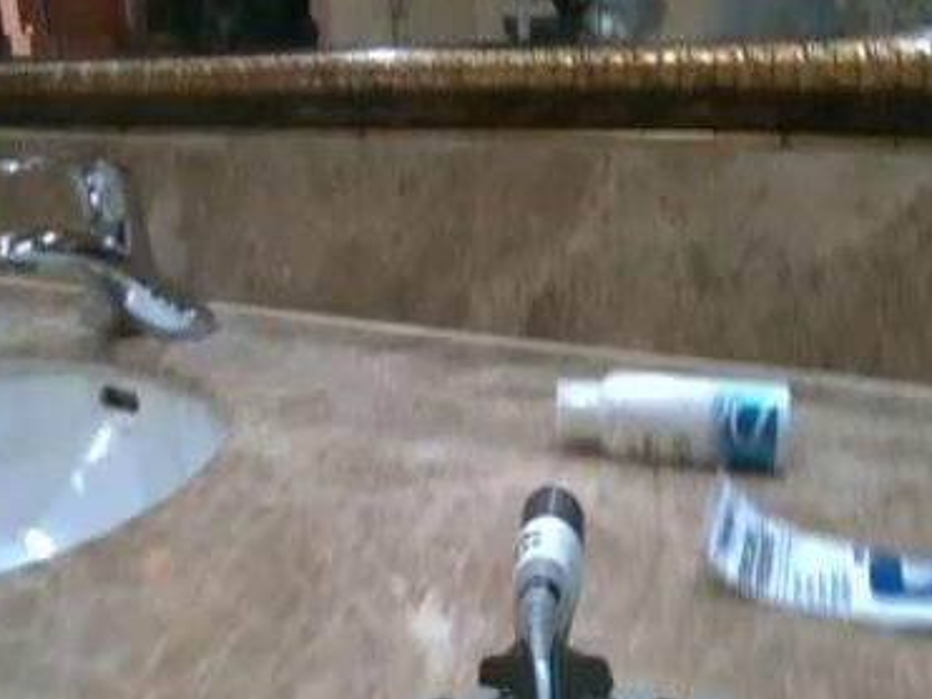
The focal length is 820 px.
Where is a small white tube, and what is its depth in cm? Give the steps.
Pixel: (651, 416)
Opposite edges: (555, 409), (788, 428)
Apparent span = √((788 − 555)² + (428 − 409)²) = 234 px
Real span ≈ 13.7 cm
Distance from the camera = focal length × real span ÷ apparent span = 820 × 13.7 ÷ 234 = 48.0 cm
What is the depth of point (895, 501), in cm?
45.1
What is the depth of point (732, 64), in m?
0.568
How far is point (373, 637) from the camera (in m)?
0.366
